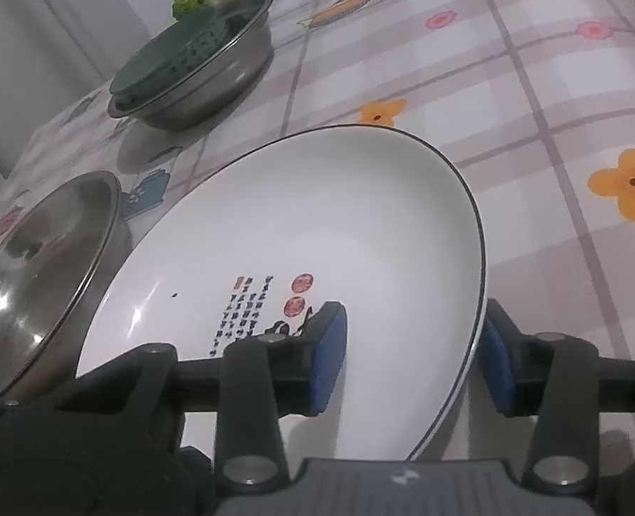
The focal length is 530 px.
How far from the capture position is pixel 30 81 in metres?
1.568

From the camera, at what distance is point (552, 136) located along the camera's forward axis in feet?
0.665

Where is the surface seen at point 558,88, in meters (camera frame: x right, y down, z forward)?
(0.111, -0.078, 0.218)

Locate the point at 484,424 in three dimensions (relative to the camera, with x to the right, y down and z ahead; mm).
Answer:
(46, 49, 143)

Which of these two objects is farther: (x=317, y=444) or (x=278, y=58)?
(x=278, y=58)

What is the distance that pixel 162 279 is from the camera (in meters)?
0.231

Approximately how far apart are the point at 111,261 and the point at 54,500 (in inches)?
9.83

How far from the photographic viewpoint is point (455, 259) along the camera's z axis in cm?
15.0

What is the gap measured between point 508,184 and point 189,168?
23.2cm

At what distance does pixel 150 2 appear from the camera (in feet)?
5.906

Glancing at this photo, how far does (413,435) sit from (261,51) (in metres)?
0.338

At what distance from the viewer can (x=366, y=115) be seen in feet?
0.938

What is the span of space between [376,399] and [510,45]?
20.8 centimetres

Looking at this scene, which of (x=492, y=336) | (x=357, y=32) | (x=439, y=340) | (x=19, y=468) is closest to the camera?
(x=19, y=468)

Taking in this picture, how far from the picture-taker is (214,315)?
215mm

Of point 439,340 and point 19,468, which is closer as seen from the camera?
point 19,468

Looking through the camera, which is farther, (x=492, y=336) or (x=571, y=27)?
(x=571, y=27)

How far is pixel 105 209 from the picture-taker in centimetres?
34.1

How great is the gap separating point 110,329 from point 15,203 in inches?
18.36

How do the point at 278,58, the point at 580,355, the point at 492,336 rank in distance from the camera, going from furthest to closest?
the point at 278,58 > the point at 492,336 > the point at 580,355

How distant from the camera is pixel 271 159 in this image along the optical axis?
0.223 meters

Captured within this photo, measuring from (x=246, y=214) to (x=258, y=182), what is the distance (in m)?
0.015

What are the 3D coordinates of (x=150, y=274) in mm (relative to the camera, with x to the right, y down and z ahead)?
(-76, 9, 231)
